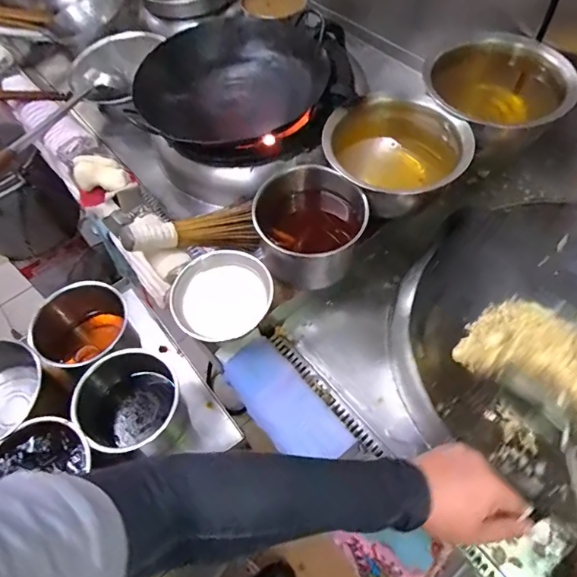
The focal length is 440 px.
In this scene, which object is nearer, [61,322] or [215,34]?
[61,322]

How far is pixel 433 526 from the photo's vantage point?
0.407m

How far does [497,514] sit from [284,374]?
374 mm

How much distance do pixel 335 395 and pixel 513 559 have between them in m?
0.354

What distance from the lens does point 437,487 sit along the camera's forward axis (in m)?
0.419

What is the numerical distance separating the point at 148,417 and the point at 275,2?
4.061 ft

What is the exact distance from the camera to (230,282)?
28.98 inches

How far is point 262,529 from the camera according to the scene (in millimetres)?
375

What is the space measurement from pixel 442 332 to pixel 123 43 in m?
1.257

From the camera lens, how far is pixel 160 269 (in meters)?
0.841

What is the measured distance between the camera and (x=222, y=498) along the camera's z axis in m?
0.382

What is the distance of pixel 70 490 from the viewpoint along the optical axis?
28.0 cm

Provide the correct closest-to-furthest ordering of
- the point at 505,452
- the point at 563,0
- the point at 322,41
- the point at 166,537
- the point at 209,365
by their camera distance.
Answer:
1. the point at 166,537
2. the point at 505,452
3. the point at 563,0
4. the point at 322,41
5. the point at 209,365

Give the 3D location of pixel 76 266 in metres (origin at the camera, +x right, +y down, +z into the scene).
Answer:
(-0.804, -0.085, 1.652)

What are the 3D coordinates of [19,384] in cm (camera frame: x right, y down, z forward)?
(-46.8, 16.7, 75.6)

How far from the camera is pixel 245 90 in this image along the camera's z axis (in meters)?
1.120

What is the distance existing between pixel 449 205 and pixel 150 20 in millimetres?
1140

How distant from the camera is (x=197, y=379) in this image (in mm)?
832

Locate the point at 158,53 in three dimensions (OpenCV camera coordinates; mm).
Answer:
(-303, -546, 1018)

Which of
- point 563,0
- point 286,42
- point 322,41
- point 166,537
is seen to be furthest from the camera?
point 286,42

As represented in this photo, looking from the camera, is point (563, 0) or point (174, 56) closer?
point (563, 0)

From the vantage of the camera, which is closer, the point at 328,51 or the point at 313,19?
the point at 328,51

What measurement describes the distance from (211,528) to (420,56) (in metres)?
1.254
